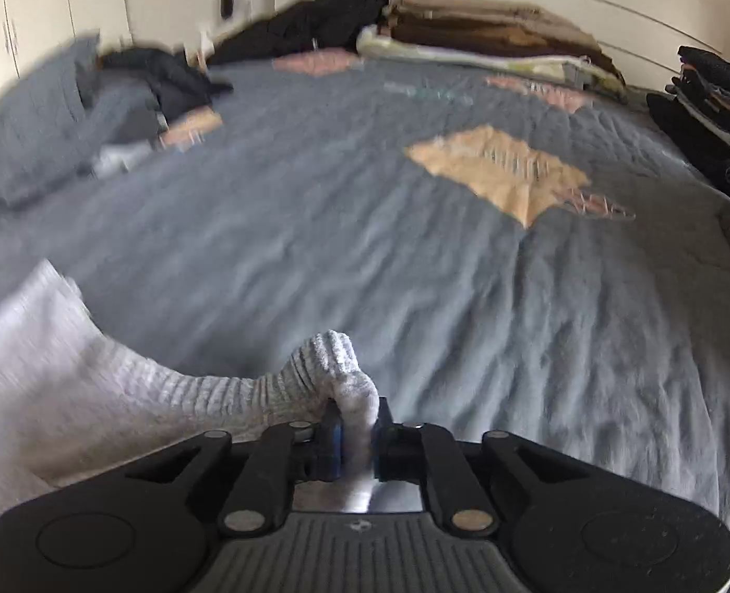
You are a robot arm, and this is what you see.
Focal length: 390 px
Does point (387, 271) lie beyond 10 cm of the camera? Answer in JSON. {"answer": true}
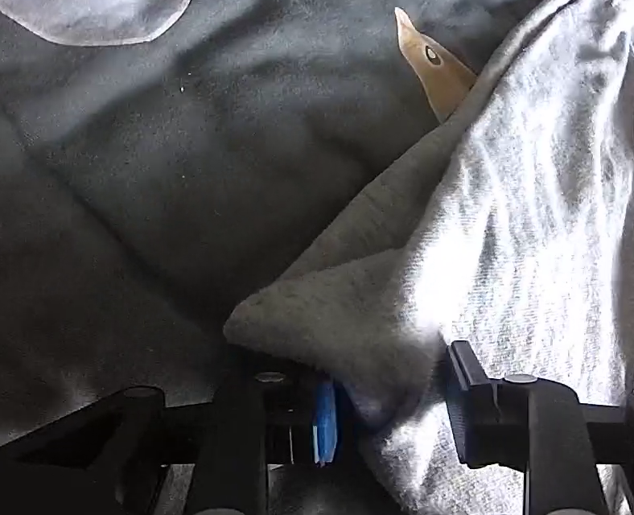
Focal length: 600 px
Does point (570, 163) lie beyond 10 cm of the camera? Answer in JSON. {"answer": true}
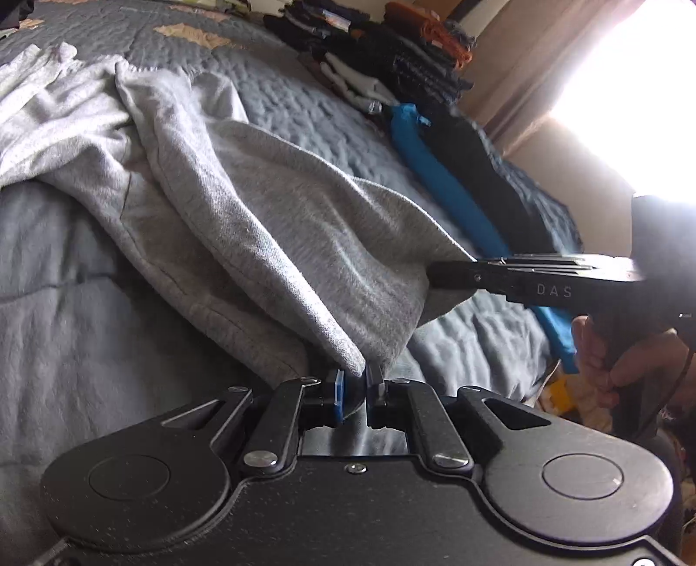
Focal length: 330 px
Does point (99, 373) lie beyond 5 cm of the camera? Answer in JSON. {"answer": true}
